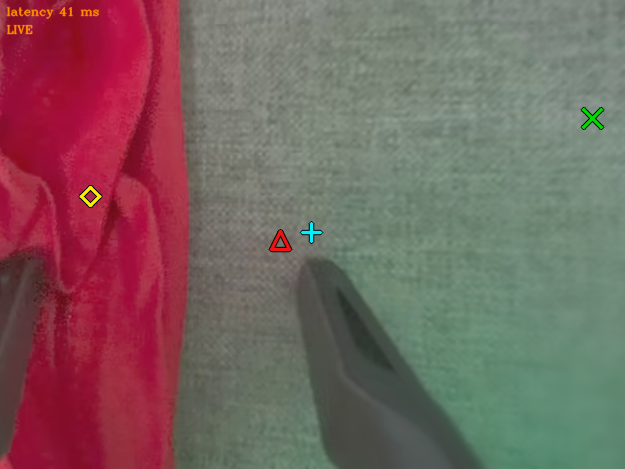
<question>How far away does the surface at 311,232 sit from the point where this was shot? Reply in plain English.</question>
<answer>Seen from the camera, the surface at 311,232 lies at a depth of 107 mm.</answer>
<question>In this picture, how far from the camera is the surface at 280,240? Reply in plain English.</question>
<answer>The surface at 280,240 is at a depth of 107 mm.</answer>
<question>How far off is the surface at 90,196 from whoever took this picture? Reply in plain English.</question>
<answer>The surface at 90,196 sits 101 mm from the camera.</answer>
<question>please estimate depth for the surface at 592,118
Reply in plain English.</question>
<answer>Along the camera's viewing axis, the surface at 592,118 is 103 mm out.</answer>
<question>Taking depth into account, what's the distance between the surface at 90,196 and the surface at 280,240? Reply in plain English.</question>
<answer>The Euclidean distance from the surface at 90,196 to the surface at 280,240 measures 31 mm.</answer>
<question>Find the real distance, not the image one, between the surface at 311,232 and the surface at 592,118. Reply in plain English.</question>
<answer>Taking depth into account, the surface at 311,232 and the surface at 592,118 are 43 mm apart.</answer>
